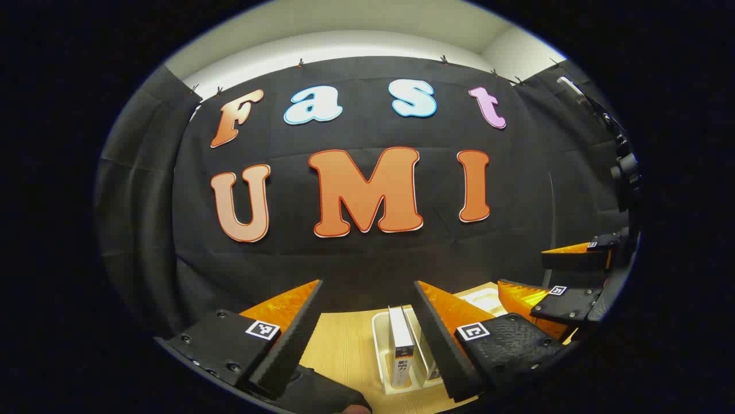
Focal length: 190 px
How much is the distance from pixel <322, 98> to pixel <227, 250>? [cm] ~60.9 centimetres
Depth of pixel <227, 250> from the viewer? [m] ~0.464 metres
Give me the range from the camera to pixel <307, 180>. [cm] ~43.9 centimetres
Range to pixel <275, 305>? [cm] ~9.2 centimetres
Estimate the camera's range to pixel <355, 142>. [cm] ~42.9 centimetres
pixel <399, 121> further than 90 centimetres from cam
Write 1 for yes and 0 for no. 0
